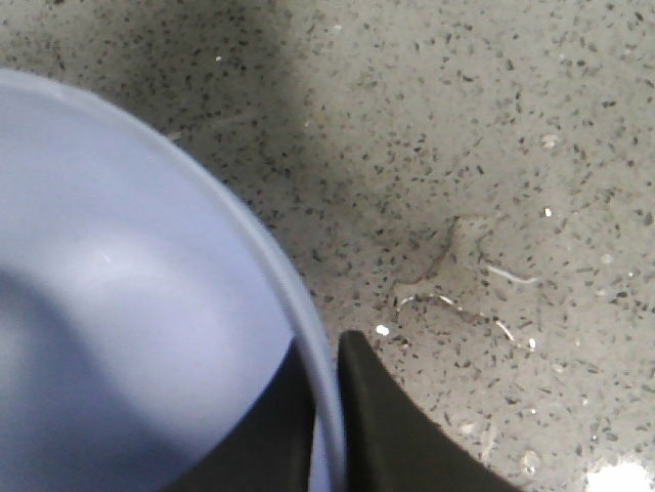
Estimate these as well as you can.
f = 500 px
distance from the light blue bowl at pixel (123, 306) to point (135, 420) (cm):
3.3
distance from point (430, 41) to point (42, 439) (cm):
16.8
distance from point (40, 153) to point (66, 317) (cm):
4.9
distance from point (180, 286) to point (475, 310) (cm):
8.8
